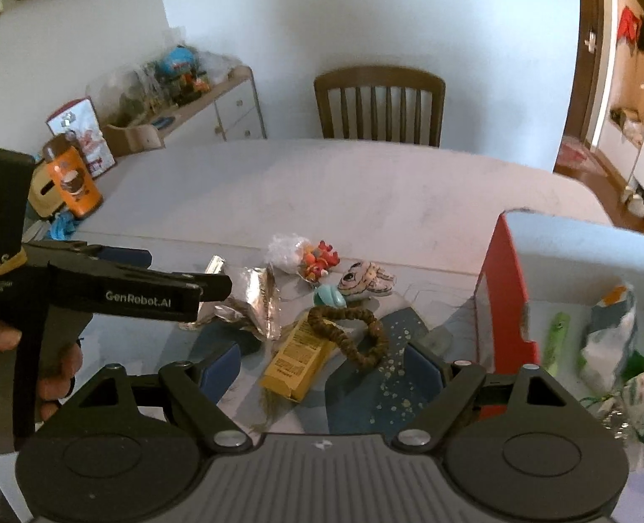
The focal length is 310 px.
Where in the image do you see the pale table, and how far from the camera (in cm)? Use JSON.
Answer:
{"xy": [367, 189], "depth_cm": 44.6}

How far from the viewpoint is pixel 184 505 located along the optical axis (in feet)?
0.12

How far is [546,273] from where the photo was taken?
0.822 feet

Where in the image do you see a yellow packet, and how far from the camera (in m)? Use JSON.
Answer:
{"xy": [298, 359], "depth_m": 0.244}

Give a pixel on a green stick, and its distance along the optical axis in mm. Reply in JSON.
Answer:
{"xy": [555, 340], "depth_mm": 231}

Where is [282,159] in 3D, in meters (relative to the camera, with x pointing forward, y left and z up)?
(0.540, 0.071, 0.183)

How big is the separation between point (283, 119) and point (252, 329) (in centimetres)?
115.6

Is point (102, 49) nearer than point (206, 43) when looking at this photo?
Yes

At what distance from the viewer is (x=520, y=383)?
0.227 ft

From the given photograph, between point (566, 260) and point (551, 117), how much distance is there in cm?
108.6

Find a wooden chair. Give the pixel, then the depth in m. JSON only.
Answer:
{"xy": [377, 105], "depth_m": 1.025}

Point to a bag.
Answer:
[610,327]

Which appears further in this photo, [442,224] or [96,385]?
[442,224]

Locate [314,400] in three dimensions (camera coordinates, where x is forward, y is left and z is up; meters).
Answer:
(0.248, 0.007, -0.117)

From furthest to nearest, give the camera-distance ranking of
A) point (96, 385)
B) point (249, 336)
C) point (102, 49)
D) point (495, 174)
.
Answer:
1. point (102, 49)
2. point (495, 174)
3. point (249, 336)
4. point (96, 385)

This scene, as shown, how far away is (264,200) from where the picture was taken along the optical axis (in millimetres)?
459

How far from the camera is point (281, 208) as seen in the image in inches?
17.26

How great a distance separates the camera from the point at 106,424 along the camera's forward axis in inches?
1.97

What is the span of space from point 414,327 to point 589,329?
20.2cm

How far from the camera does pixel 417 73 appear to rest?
870 millimetres

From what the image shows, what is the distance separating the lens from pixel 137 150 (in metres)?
0.73

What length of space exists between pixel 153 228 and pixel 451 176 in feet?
1.57

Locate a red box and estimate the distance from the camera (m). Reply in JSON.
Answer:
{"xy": [509, 294], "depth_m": 0.194}
